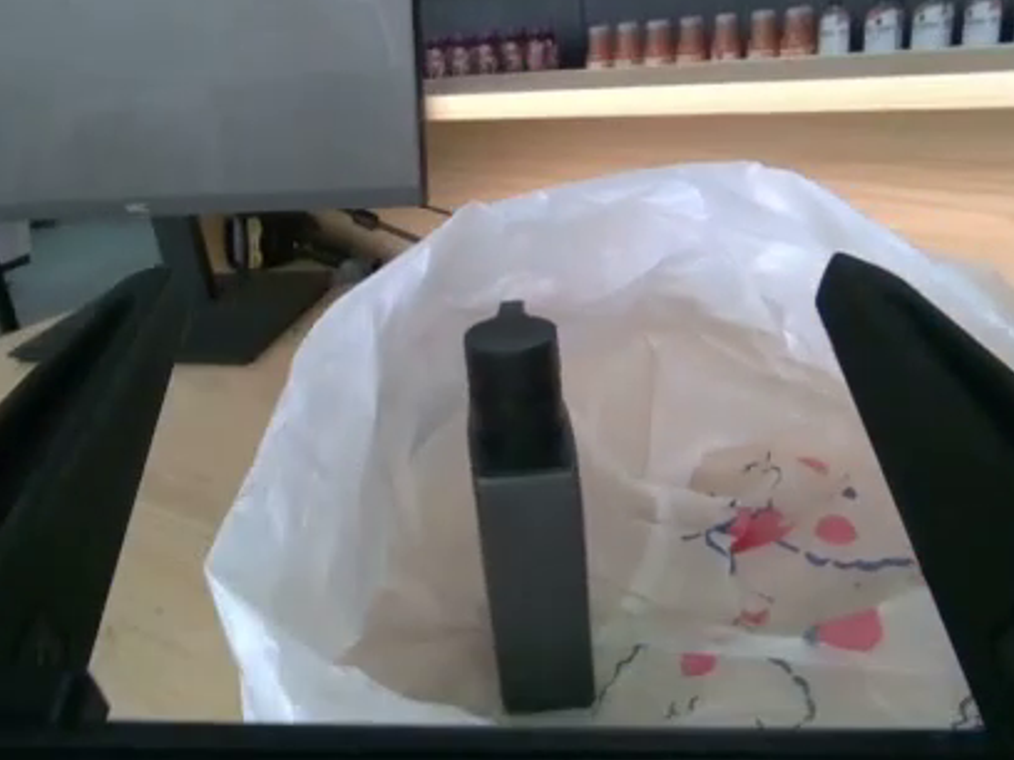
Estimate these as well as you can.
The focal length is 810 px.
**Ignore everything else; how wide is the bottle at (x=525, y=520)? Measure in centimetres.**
3.3cm.

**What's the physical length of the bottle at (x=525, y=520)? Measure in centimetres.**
14.6cm.

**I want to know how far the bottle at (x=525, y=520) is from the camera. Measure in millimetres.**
258mm.

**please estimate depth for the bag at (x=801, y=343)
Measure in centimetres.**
34.0cm.

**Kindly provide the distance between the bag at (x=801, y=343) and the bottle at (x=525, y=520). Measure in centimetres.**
15.8cm.

